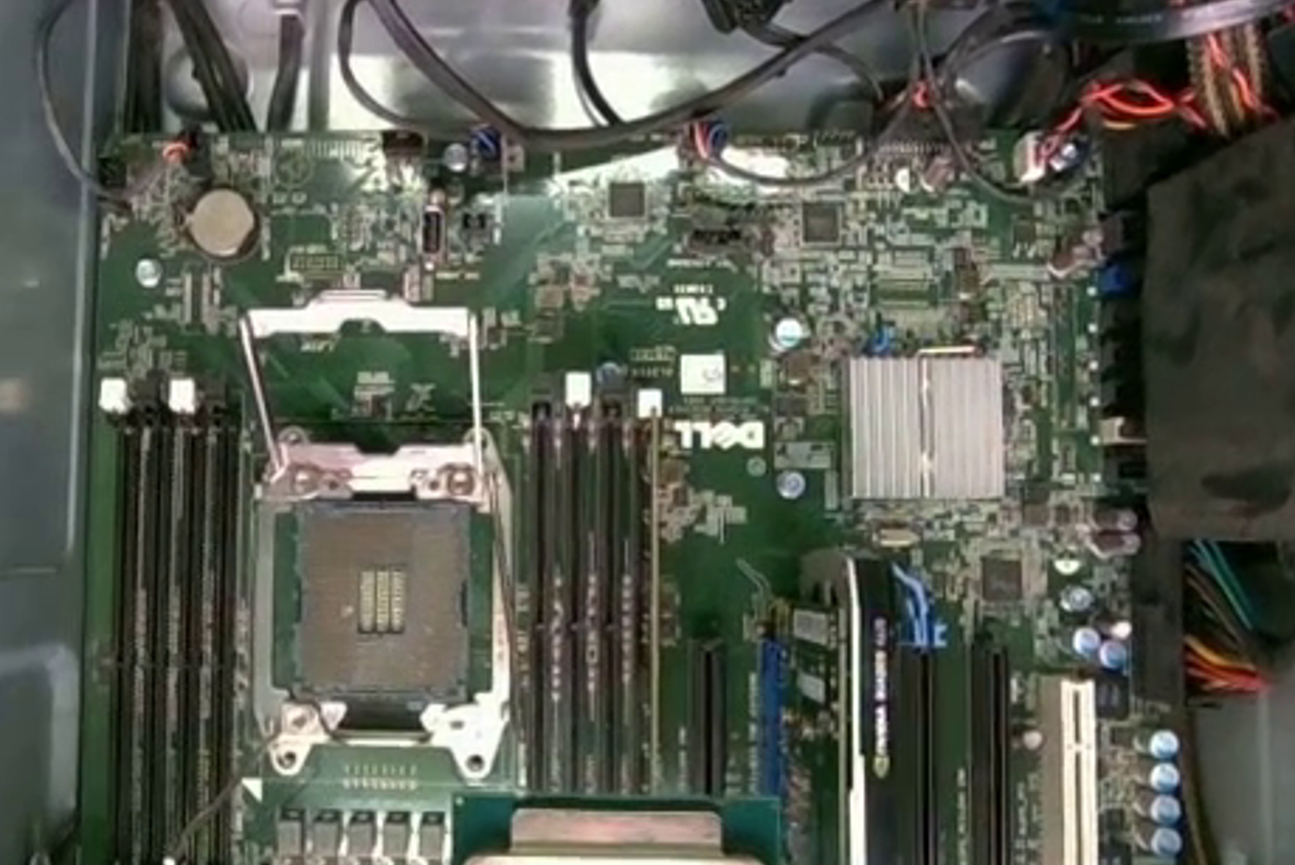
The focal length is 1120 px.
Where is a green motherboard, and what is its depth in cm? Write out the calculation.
Pixel: (637, 477)
Opposite edges: (92, 596), (1122, 619)
Apparent span = sqrt((1122 - 92)^2 + (619 - 596)^2) = 1030 px
Real span ≈ 30.4 cm
Distance from the camera = focal length * real span / apparent span = 1120 * 30.4 / 1030 = 33.1 cm
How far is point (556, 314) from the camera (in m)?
0.336
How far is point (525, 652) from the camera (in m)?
0.328
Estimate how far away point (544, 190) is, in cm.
33.9
